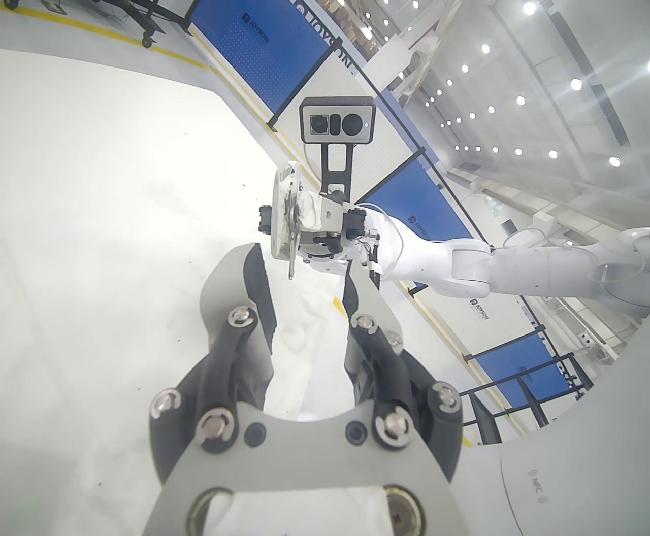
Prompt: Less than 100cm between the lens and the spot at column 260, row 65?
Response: No.

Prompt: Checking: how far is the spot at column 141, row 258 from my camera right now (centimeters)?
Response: 26.0cm.

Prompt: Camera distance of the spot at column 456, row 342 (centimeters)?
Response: 391.6cm.

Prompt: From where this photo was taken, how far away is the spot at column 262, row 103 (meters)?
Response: 2.962m.

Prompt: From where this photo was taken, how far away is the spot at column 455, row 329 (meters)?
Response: 3.832m.

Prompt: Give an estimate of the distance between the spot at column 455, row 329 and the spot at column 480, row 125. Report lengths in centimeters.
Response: 502.0cm.

